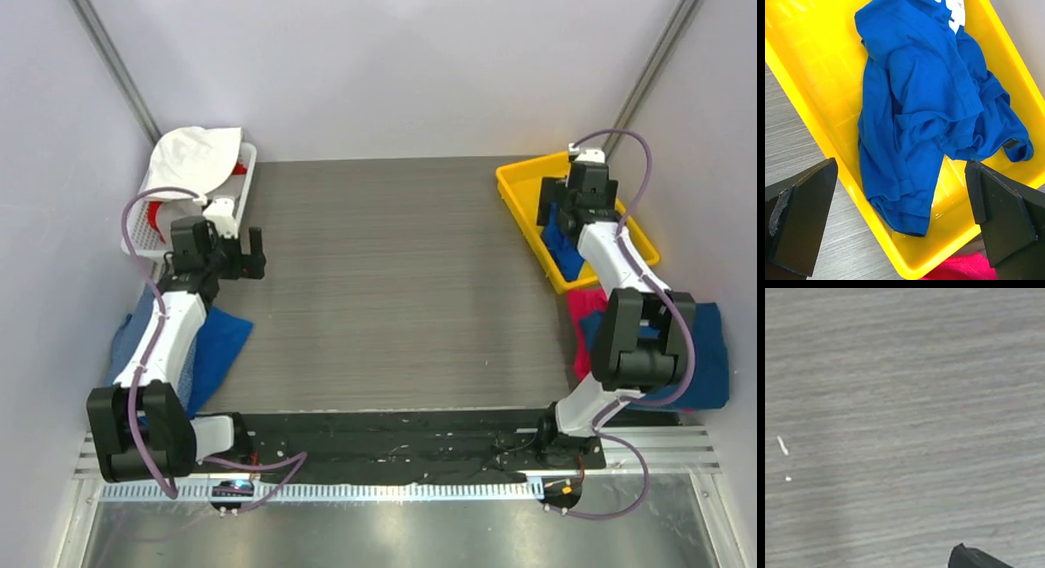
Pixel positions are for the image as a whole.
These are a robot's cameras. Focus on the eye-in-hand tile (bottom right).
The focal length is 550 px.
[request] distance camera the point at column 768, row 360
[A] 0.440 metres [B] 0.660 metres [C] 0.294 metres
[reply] [C]
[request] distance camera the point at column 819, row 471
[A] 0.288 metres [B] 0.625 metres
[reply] [A]
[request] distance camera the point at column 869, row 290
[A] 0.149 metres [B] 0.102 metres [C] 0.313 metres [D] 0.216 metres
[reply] [C]
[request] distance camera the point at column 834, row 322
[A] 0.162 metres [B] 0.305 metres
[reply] [B]
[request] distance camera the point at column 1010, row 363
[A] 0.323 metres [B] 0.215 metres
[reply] [A]
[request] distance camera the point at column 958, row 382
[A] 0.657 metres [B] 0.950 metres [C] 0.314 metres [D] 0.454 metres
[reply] [C]
